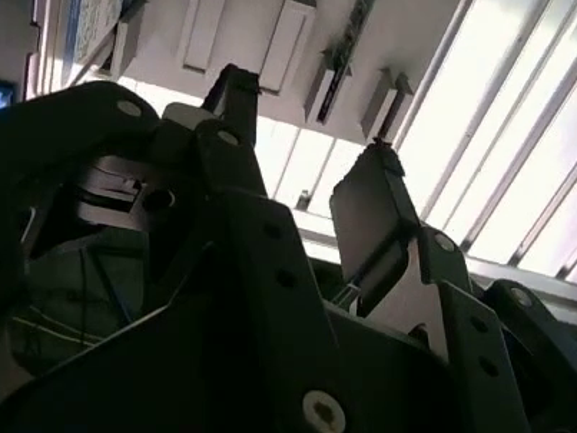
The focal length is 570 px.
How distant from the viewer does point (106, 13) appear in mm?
237

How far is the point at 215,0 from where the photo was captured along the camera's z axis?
28.7 cm

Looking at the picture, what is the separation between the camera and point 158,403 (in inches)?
2.63

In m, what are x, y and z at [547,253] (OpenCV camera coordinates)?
(0.182, 0.025, 0.408)

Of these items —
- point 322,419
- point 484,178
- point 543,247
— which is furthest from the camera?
point 543,247

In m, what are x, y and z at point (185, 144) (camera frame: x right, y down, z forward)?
(-0.020, -0.014, 0.111)

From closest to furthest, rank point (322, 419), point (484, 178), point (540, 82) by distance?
1. point (322, 419)
2. point (540, 82)
3. point (484, 178)

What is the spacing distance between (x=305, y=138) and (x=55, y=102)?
267mm

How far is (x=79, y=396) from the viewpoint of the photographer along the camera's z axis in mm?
63

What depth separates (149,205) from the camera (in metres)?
0.107

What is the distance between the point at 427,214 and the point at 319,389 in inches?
13.23

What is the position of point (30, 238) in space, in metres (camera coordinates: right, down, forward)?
(-0.041, 0.004, 0.089)

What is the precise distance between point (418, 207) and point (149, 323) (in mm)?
329

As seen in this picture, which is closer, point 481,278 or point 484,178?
point 484,178

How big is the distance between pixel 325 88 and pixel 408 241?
192 mm

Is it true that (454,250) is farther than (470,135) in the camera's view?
No

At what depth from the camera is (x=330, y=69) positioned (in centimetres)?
29.5

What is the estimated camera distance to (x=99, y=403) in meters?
0.063

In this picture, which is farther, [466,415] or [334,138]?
[334,138]

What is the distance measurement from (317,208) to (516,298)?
0.273 m

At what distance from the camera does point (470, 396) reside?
0.079 meters

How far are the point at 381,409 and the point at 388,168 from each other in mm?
76

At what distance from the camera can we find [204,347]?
3.00 inches
